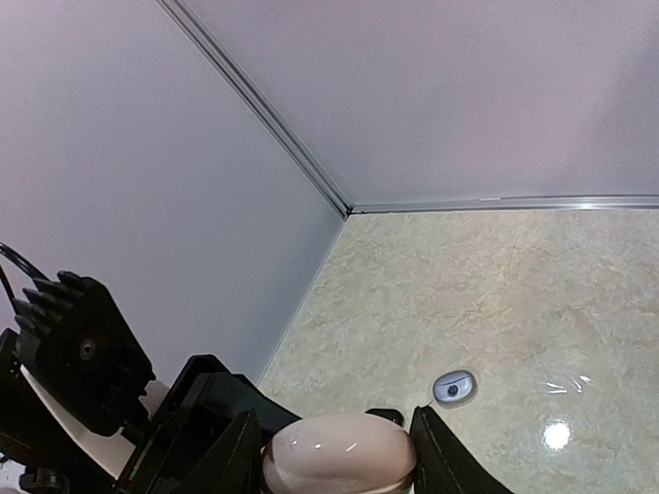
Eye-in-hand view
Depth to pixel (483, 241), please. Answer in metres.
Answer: 0.592 m
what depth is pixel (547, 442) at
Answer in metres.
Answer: 0.334 m
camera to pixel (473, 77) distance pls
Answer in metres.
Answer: 0.463 m
